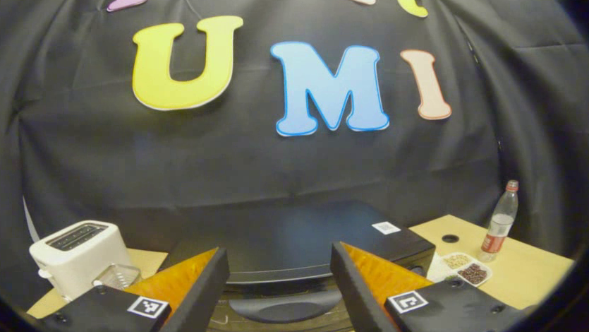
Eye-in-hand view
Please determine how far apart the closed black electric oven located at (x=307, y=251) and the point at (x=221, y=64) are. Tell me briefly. Estimated: 55.7 centimetres.
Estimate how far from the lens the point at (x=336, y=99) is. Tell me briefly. The point at (x=336, y=99) sits about 63.3 centimetres away.
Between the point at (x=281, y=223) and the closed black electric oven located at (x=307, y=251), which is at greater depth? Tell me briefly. Probably the point at (x=281, y=223).
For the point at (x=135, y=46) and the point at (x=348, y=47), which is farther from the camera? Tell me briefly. The point at (x=348, y=47), it's more distant.
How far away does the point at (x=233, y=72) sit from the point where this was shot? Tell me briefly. Looks like 55.8 centimetres.
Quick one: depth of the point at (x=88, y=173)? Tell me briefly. Approximately 45.7 centimetres.
